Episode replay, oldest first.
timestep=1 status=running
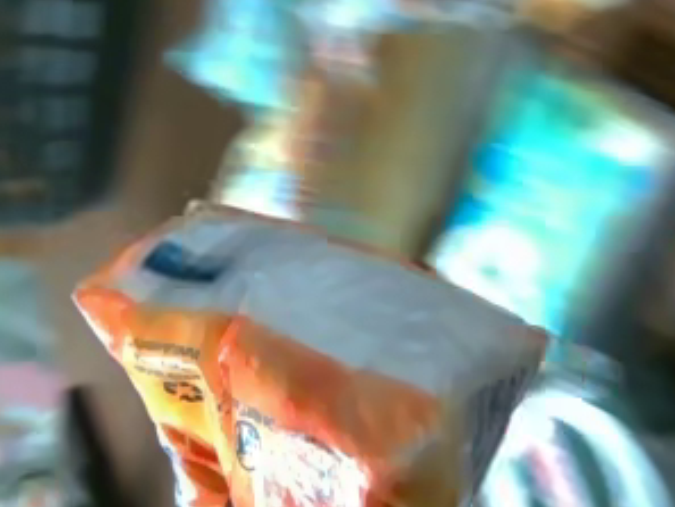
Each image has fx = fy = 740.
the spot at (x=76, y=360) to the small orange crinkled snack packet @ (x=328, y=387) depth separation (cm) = 70.2
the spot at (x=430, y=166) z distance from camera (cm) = 25.2
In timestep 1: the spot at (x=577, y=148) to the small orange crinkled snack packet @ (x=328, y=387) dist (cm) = 13.6
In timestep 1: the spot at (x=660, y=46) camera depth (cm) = 20.3
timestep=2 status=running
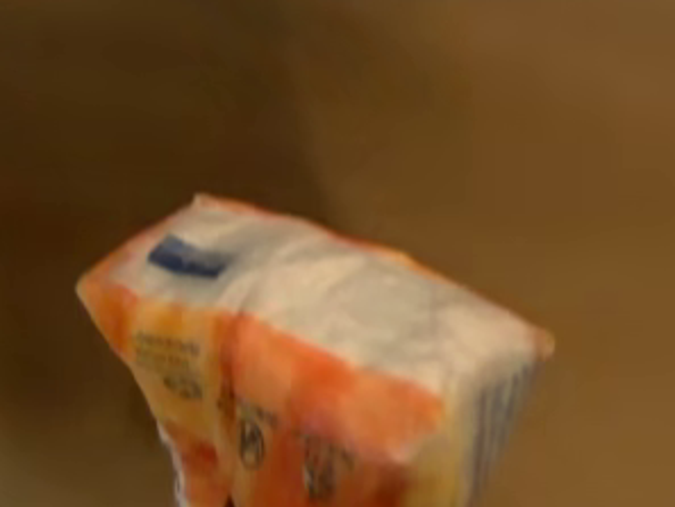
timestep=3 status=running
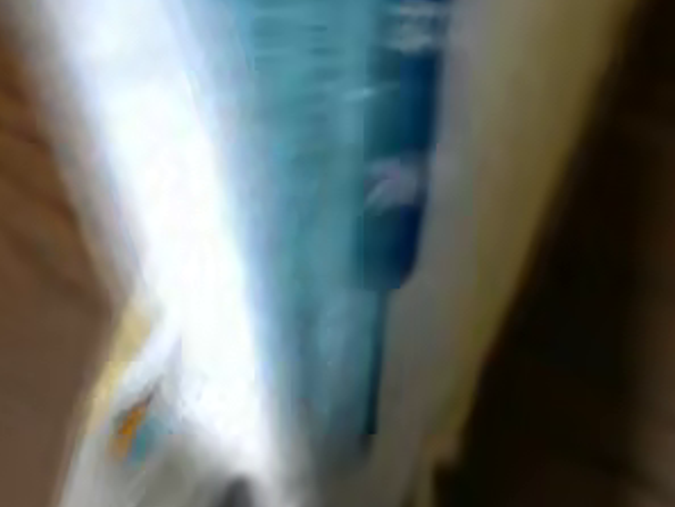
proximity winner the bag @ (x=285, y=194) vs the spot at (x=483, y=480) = bag @ (x=285, y=194)
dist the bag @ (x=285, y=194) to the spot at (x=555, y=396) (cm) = 7.1
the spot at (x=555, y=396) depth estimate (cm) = 15.2
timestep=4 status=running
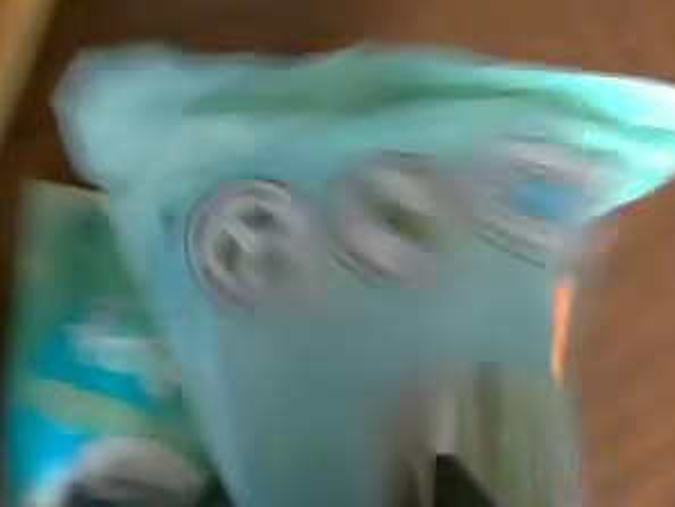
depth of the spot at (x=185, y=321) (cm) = 12.9
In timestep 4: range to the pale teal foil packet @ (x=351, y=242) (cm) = 13.7
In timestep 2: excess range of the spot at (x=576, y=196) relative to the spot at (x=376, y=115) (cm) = 3.2
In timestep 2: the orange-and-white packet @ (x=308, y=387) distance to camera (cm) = 7.0
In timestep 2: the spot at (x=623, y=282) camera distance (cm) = 20.1
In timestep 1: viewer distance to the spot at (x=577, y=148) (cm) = 18.7
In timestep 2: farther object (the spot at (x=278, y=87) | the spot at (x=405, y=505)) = spot at (x=278, y=87)
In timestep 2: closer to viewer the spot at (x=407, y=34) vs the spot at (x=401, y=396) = spot at (x=401, y=396)
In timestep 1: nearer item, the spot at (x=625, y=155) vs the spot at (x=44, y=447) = spot at (x=625, y=155)
